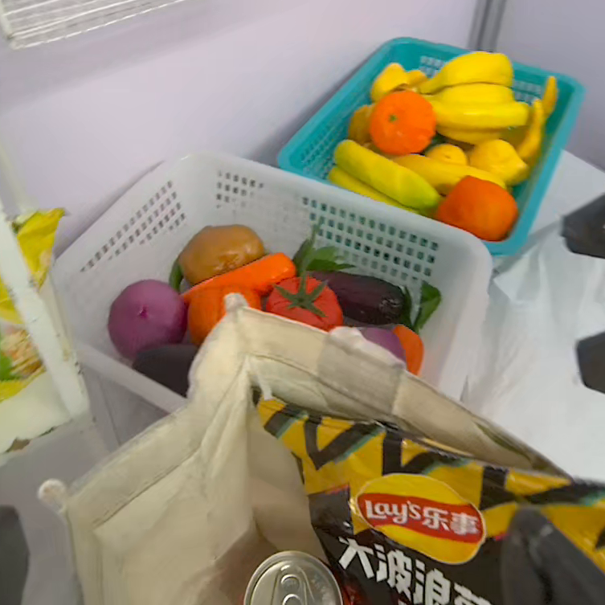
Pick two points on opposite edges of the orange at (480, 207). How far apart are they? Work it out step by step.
Physical span ≈ 6.6 cm
Edges: (448, 194), (515, 222)
Span in the image = √((515 − 448)² + (222 − 194)²) = 73 px
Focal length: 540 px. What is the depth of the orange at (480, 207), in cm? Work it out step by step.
Depth = focal length × physical span / span in the image = 540 × 6.6 / 73 = 48.8 cm
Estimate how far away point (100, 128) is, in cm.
58.9
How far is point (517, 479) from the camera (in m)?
0.208
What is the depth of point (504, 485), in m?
0.212
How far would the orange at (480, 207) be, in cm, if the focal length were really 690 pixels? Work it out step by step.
Depth = focal length × physical span / span in the image = 690 × 6.6 / 73 = 62.4 cm
